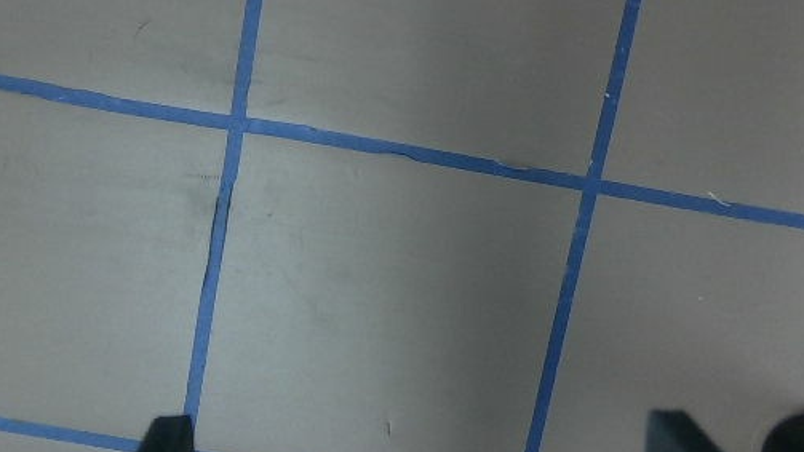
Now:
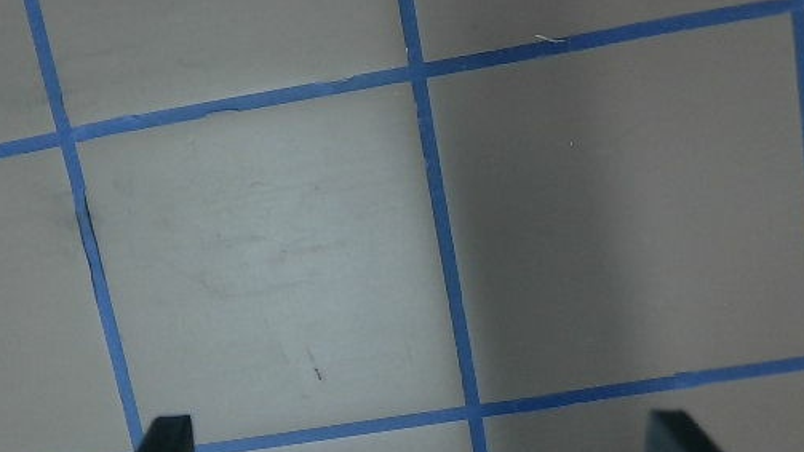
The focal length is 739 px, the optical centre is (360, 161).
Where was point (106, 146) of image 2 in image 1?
[272, 146]
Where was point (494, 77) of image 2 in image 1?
[657, 215]
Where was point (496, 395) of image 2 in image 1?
out of view
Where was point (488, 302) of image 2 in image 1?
[569, 414]
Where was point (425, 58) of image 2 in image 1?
[604, 175]
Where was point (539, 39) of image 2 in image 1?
[709, 196]
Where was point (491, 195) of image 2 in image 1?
[611, 319]
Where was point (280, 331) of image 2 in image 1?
[368, 377]
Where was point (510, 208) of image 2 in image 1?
[624, 336]
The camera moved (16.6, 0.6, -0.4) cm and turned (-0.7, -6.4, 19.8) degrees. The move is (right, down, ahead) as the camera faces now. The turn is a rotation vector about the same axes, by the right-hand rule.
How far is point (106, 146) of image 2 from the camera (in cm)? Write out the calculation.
Match in image 1: (272, 146)
Lens distortion: small
Corrected for the turn = (272, 146) rotated by (0.7, 6.4, -19.8) degrees = (352, 154)
Parallax in x = 352 - 106 = 246 px
Pixels from centre = 352 - 360 = -8 px
Depth = (focal length * move right - pixels from centre * move ahead) / parallax = (739 * 16.6 - (-8) * (-0.4)) / 246 = (12267.4 - 3.2) / 246 = 12264.2 / 246 = 49.9 cm
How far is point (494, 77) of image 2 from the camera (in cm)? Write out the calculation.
Match in image 1: (657, 215)
Lens distortion: small
Corrected for the turn = (657, 215) rotated by (0.7, 6.4, -19.8) degrees = (755, 85)
Parallax in x = 755 - 494 = 261 px
Pixels from centre = 755 - 360 = 395 px
Depth = (focal length * move right - pixels from centre * move ahead) / parallax = (739 * 16.6 - 395 * (-0.4)) / 261 = (12267.4 - (-158)) / 261 = 12425.4 / 261 = 47.6 cm
